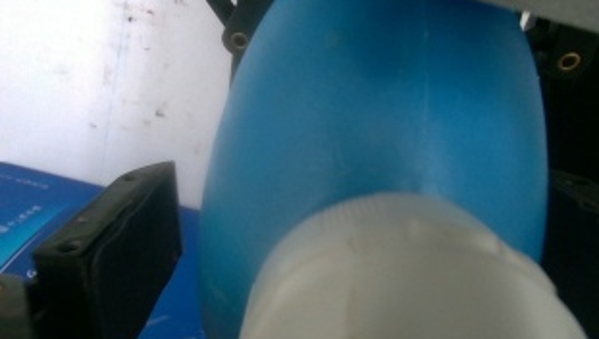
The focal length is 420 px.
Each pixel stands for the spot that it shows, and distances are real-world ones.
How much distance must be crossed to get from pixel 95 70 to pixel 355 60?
1.045ft

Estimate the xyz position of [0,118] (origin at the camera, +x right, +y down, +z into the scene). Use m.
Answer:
(-0.249, -0.043, 0.349)

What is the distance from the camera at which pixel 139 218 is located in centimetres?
8.3

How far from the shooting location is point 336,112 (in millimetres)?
80

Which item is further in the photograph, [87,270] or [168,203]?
[168,203]

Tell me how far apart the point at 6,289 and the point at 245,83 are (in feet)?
0.19

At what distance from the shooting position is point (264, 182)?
0.282 feet

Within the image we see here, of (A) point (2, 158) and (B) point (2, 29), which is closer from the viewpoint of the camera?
(B) point (2, 29)

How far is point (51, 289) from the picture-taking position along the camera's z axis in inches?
2.65

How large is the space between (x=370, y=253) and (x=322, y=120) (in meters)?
0.04

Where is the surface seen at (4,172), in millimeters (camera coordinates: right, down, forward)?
(-242, 2, 344)

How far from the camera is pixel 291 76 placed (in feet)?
0.28

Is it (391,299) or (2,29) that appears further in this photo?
(2,29)

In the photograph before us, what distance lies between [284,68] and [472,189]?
1.78 inches

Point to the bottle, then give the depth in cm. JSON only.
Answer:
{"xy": [378, 118], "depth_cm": 7.8}

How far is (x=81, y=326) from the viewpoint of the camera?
6.9cm

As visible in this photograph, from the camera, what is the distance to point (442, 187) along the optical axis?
0.259 ft

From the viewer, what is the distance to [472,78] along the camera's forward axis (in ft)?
0.27
